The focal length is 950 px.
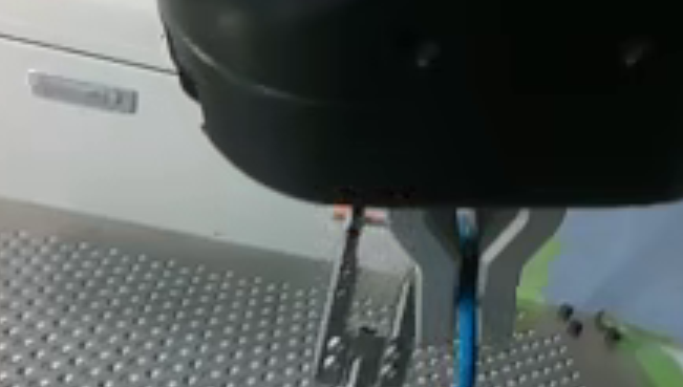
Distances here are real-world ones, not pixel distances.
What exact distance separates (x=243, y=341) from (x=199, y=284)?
8.0cm

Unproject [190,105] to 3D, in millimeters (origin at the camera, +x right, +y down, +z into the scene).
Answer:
(-178, -103, 1161)

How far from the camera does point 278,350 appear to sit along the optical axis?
0.57 m

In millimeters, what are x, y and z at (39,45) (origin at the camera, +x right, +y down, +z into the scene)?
(-347, -168, 1147)

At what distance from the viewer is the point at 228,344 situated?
562mm

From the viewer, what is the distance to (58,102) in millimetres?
1159

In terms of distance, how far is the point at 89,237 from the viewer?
0.68 metres

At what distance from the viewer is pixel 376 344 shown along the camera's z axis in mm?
313

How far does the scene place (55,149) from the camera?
46.03 inches

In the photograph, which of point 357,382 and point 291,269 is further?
point 291,269

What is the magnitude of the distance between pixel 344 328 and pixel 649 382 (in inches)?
15.62

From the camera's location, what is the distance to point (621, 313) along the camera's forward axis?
2.948 ft

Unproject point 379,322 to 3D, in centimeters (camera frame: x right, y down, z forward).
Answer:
(2.5, 8.7, 64.0)

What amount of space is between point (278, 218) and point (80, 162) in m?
0.24

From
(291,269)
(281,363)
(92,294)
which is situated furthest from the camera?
(291,269)

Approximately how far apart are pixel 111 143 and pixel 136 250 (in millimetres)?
520

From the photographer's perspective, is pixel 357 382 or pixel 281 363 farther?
pixel 281 363

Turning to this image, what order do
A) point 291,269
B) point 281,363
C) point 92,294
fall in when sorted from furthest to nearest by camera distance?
point 291,269
point 92,294
point 281,363

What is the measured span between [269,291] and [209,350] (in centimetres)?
10.6

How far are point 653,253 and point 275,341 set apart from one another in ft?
1.70

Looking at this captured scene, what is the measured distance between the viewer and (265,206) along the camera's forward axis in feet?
3.85

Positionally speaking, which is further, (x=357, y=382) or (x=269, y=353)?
(x=269, y=353)

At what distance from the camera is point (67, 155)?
1171 mm
